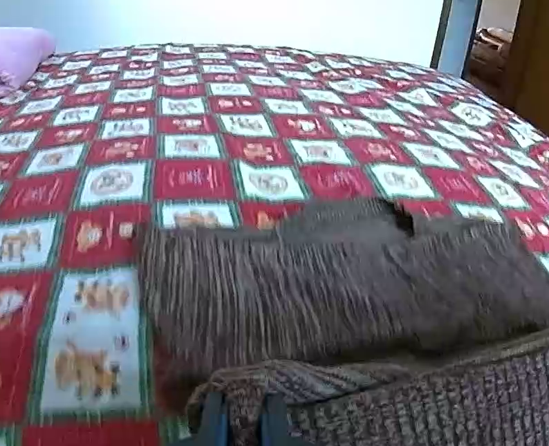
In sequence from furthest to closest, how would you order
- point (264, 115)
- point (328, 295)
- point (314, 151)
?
point (264, 115)
point (314, 151)
point (328, 295)

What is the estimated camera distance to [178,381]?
0.881ft

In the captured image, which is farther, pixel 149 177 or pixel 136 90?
pixel 136 90

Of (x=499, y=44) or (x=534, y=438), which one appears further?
(x=499, y=44)

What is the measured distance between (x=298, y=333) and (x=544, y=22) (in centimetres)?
306.8

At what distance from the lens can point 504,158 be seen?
0.766 m

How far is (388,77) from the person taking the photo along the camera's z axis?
1156mm

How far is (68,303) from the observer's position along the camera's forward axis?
32.2 centimetres

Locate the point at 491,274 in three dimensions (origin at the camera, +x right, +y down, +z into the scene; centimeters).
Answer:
(23.6, 4.6, 41.6)

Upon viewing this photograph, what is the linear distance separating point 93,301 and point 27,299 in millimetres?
64

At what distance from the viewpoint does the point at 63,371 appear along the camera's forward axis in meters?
0.265

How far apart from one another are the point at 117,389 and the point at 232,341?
0.299 feet

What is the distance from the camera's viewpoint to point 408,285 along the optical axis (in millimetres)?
379

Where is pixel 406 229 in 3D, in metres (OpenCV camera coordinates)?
(0.153, 0.004, 0.475)

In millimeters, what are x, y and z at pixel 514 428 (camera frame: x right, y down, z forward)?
(76, 59, 104)

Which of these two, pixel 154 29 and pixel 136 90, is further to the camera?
pixel 154 29

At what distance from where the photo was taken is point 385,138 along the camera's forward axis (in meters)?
0.708

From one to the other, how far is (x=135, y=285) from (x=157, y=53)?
978 millimetres

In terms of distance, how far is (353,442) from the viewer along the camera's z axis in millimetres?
106

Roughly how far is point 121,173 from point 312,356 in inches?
12.94

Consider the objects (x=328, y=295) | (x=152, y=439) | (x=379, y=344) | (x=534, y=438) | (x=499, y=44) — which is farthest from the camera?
(x=499, y=44)

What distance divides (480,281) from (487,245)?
7.5cm

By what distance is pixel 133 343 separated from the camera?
0.972ft
